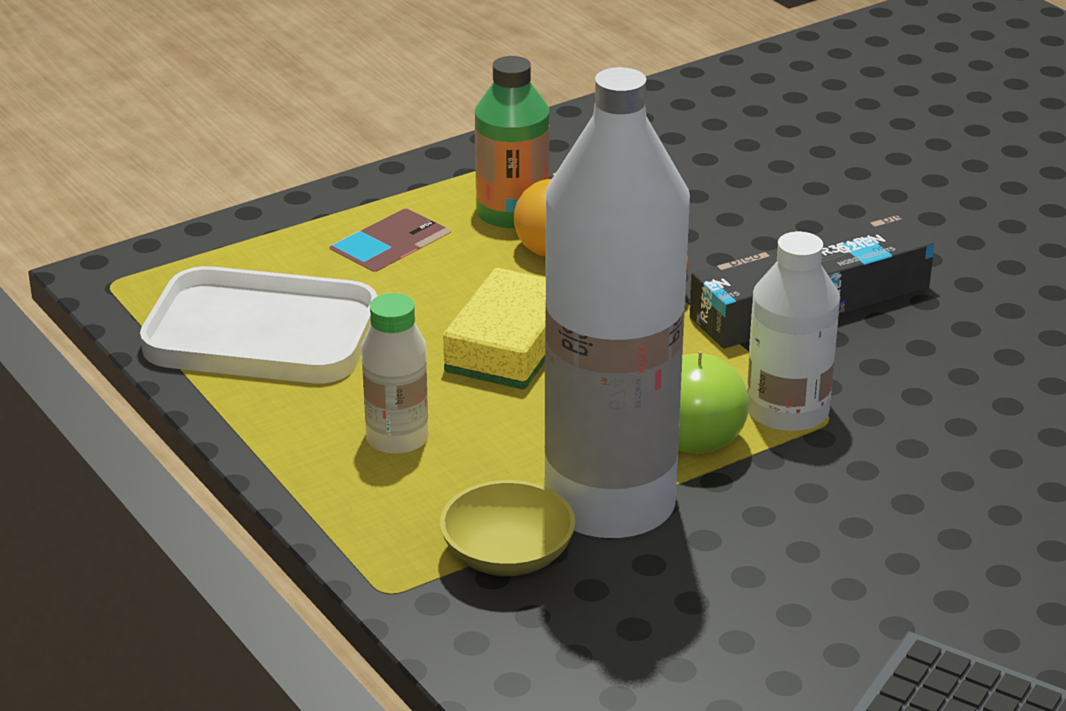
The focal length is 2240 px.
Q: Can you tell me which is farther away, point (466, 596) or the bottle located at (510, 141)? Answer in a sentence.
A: The bottle located at (510, 141) is the more distant one.
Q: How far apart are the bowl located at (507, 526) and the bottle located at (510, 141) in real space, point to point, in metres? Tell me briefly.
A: Estimated: 0.40 m.
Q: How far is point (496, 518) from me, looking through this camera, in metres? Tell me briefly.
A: About 1.47 m.
